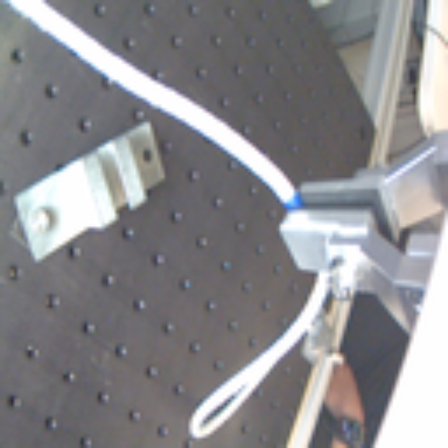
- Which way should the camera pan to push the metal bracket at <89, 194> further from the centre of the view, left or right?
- right
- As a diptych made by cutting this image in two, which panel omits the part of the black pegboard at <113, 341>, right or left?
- right
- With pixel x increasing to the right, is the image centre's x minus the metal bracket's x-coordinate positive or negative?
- positive
